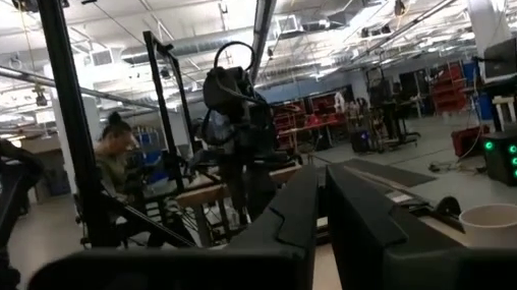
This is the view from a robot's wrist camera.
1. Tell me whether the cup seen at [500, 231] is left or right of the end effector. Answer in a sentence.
The side of the gripper that the cup seen at [500, 231] is on is the right.
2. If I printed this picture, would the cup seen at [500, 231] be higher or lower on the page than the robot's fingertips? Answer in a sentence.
In the picture, the cup seen at [500, 231] appears lower than the robot's fingertips.
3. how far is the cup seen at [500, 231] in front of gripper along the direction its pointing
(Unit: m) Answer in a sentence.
Projected onto the approach axis, the distance from the fingertips to the cup seen at [500, 231] comes to 0.239 meters.
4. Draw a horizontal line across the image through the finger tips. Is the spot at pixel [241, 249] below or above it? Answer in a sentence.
The spot at pixel [241, 249] appears below the finger tips in the image.
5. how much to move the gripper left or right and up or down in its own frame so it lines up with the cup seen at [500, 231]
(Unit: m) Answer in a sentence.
To center the cup seen at [500, 231] on the tool axis, the gripper moves 0.247 meters right and 0.219 meters down.
